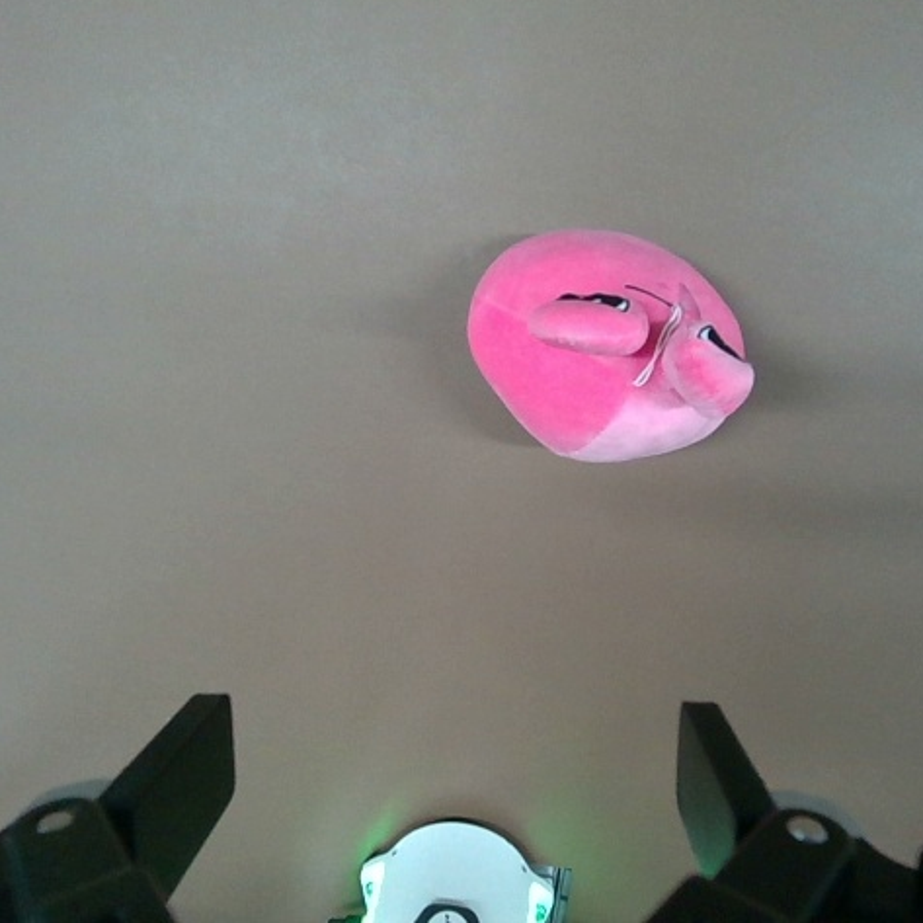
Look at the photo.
How far in the gripper's pointing direction does the pink toy @ (607, 346) lie beyond the fingertips? Reply in plain English.
Only counting the approach direction, the pink toy @ (607, 346) is forward of the fingertip plane by 23.5 centimeters.
how far should the hand go to the side and up or down to be in front of the pink toy @ (607, 346)
Reply in plain English.
To face the pink toy @ (607, 346) head-on, the hand should translate 6.4 centimeters right and 10.2 centimeters up.
